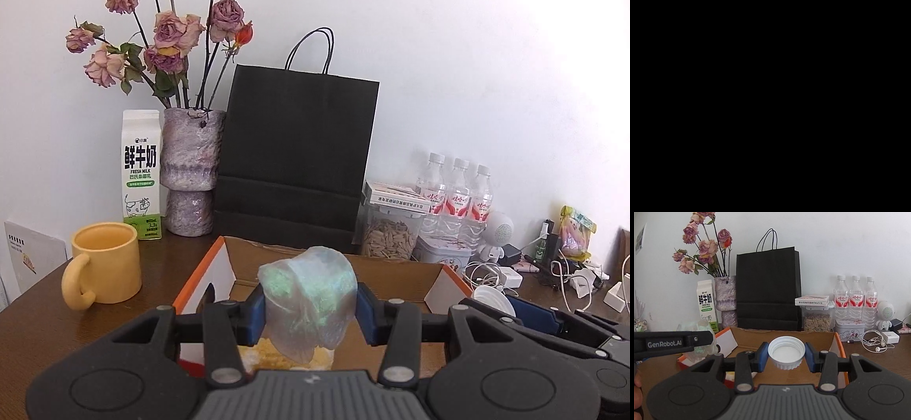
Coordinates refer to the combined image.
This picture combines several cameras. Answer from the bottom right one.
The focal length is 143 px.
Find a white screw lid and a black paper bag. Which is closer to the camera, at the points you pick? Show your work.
White screw lid: at (786, 352), depth ≈ 12.8 cm
Black paper bag: at (767, 288), depth ≈ 52.1 cm
Depths: 12.8 < 52.1
Closer: white screw lid
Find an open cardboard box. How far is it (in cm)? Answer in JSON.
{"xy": [746, 339], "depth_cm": 43.2}
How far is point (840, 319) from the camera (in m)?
0.508
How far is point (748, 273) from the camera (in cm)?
53.1
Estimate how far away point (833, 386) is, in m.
0.057
